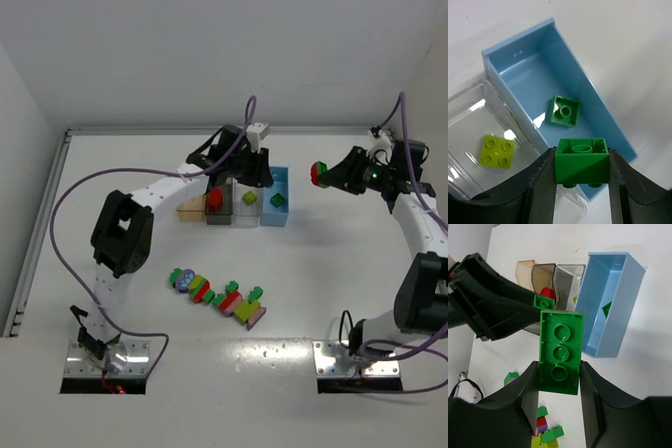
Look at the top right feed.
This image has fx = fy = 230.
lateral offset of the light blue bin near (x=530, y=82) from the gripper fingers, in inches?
left by 2.6 in
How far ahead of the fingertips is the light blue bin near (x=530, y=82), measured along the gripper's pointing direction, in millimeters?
133 mm
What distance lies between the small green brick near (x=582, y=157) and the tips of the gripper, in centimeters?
1.9 cm
